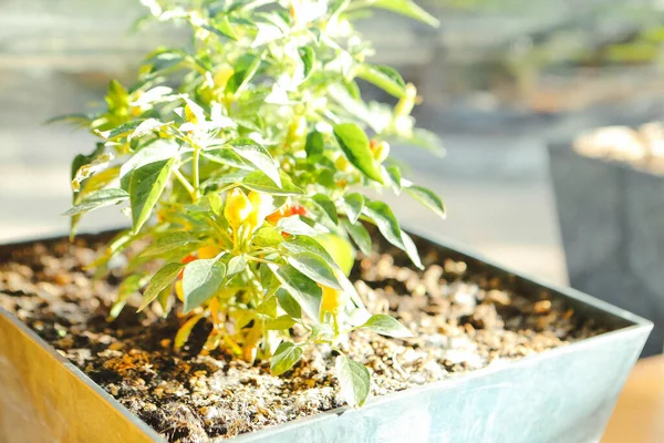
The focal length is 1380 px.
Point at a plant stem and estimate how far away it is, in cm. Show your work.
Position in the image: (196, 174)
Endpoints: (195, 202), (196, 146)
Span in pixels = sqrt((196 - 195)^2 + (202 - 146)^2) = 56 px
Physical span ≈ 3.2 cm
Depth = focal length * physical span / span in pixels = 1380 * 3.2 / 56 = 78.9 cm
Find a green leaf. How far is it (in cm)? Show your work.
Position in the image: (147, 189)
Endpoints: (134, 232), (162, 161)
Span in pixels = sqrt((162 - 134)^2 + (232 - 161)^2) = 76 px
Physical span ≈ 4.0 cm
Depth = focal length * physical span / span in pixels = 1380 * 4.0 / 76 = 72.6 cm
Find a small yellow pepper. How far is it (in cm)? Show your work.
Position in the image: (259, 208)
Endpoints: (252, 230), (263, 193)
Span in pixels = sqrt((263 - 252)^2 + (230 - 193)^2) = 39 px
Physical span ≈ 2.2 cm
Depth = focal length * physical span / span in pixels = 1380 * 2.2 / 39 = 77.8 cm
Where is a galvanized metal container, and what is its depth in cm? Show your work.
Position in the image: (613, 234)
Endpoints: (564, 143), (660, 351)
Span in pixels = sqrt((660 - 564)^2 + (351 - 143)^2) = 229 px
Physical span ≈ 26.2 cm
Depth = focal length * physical span / span in pixels = 1380 * 26.2 / 229 = 157.9 cm
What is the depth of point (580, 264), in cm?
163.3
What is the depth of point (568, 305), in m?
0.951
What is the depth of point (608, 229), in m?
1.587
